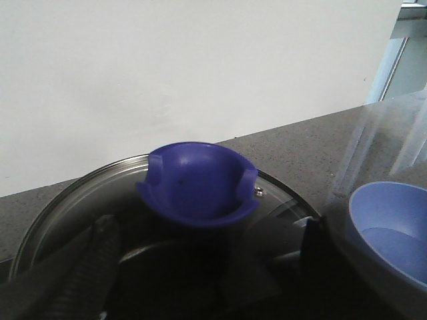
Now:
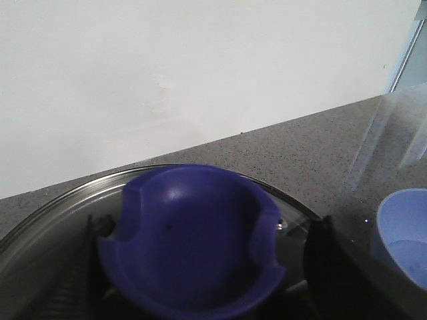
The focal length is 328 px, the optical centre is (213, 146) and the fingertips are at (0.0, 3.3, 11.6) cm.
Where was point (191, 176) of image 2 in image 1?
[195, 150]
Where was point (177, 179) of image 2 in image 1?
[185, 151]
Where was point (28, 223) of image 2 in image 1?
[64, 195]
